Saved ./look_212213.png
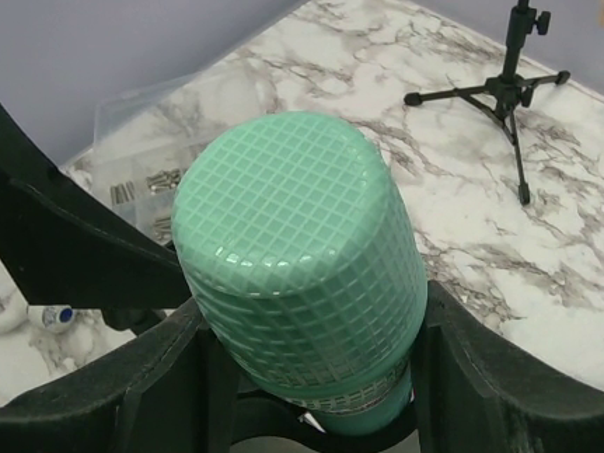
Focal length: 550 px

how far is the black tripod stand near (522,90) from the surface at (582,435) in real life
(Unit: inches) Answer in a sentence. Going straight from the surface at (582,435) to the black tripod stand near (522,90) covers 23.0in.
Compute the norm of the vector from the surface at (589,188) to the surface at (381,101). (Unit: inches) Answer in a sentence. A straight line from the surface at (589,188) to the surface at (381,101) would be 10.2in long.
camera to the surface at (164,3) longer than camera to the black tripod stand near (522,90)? yes
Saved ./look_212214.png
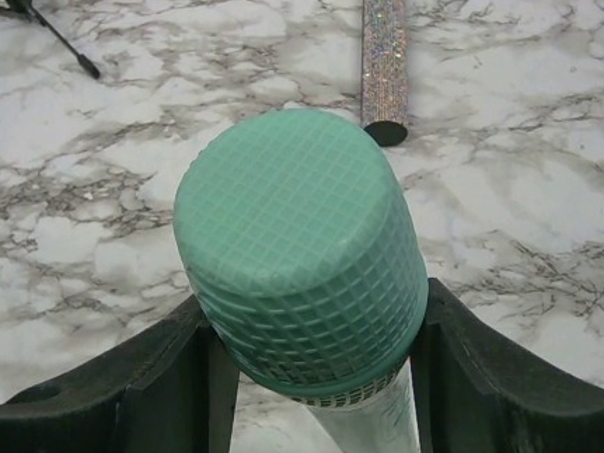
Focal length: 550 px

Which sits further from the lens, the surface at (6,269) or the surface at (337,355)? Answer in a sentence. Checking the surface at (337,355) against the surface at (6,269), the farther from the camera turns out to be the surface at (6,269).
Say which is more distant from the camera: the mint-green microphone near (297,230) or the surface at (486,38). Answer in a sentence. Ranking the mint-green microphone near (297,230) and the surface at (486,38) by depth, the farther comes out as the surface at (486,38).
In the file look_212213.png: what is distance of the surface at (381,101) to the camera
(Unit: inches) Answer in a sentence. The image puts the surface at (381,101) at a depth of 26.3in.
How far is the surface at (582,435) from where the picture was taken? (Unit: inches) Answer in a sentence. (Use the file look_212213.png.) The range from the camera to the surface at (582,435) is 1.7in.
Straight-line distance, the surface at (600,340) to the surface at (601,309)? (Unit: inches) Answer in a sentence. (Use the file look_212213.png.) The real-world distance between the surface at (600,340) and the surface at (601,309) is approximately 1.2in.
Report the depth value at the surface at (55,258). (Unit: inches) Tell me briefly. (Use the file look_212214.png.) The surface at (55,258) sits 17.8in from the camera.
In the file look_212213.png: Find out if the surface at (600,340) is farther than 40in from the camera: no
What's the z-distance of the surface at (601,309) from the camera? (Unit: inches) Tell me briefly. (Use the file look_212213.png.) The surface at (601,309) lies at roughly 19.2in from the camera.
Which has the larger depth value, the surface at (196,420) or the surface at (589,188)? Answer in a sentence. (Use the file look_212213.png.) Looking at the surface at (196,420) and the surface at (589,188), the one further back is the surface at (589,188).
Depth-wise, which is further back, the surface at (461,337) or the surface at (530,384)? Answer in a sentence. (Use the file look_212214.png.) Of the surface at (461,337) and the surface at (530,384), the one sitting further away is the surface at (461,337).
